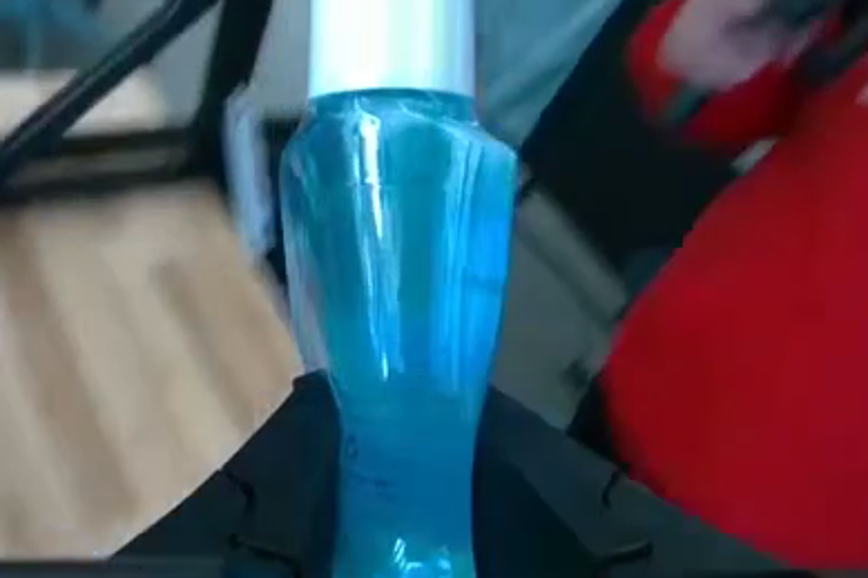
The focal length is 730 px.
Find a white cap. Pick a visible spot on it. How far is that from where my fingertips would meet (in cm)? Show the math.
Where the fingertips would meet: at (397, 425), depth ~ 11.0 cm
White cap: at (391, 7), depth ~ 9.4 cm
Forward = object depth - fingertip depth = 9.4 - 11.0 = -1.6 cm
Right of the fingertips ~ -0.2 cm
Down from the fingertips ~ -5.7 cm
Distance = sqrt(forward**2 + right**2 + down**2) = sqrt((-1.6)**2 + (-0.2)**2 + (-5.7)**2) = 5.9 cm
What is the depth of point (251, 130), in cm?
68.3
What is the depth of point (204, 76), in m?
0.652
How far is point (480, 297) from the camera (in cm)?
9.4
